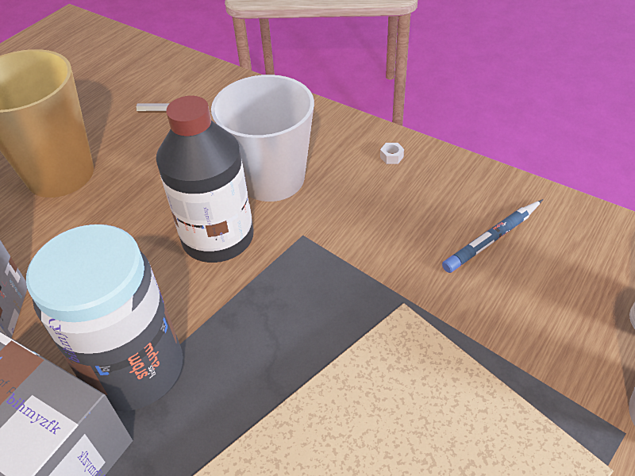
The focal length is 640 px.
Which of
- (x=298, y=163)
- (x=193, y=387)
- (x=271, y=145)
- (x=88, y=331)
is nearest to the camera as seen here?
(x=88, y=331)

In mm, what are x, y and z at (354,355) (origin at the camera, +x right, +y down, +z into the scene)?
(26, 82, 442)

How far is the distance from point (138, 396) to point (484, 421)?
22.8 cm

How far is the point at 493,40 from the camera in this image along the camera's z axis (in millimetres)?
2131

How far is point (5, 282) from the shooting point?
48.7 cm

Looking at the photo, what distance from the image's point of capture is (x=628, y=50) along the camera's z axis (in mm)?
2061

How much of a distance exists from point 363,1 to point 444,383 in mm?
1183

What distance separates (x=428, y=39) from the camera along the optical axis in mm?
2154

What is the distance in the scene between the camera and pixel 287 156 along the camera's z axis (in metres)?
0.535

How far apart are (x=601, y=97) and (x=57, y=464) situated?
191.1cm

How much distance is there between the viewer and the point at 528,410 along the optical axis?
41.0 cm

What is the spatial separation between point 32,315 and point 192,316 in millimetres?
128

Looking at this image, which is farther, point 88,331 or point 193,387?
point 193,387

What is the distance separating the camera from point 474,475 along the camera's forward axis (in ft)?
1.259

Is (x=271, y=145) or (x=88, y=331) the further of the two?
(x=271, y=145)

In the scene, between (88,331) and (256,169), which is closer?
(88,331)

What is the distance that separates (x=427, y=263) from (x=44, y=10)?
234.7 centimetres

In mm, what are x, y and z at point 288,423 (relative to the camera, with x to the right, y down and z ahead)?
(-19, 119, 411)

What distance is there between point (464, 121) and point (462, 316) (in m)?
1.459

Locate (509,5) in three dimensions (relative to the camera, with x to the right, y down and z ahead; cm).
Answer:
(68.7, -83.2, 228.0)

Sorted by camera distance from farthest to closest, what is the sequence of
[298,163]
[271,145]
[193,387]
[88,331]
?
1. [298,163]
2. [271,145]
3. [193,387]
4. [88,331]

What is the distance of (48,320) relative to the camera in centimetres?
37.0

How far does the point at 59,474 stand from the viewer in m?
0.370
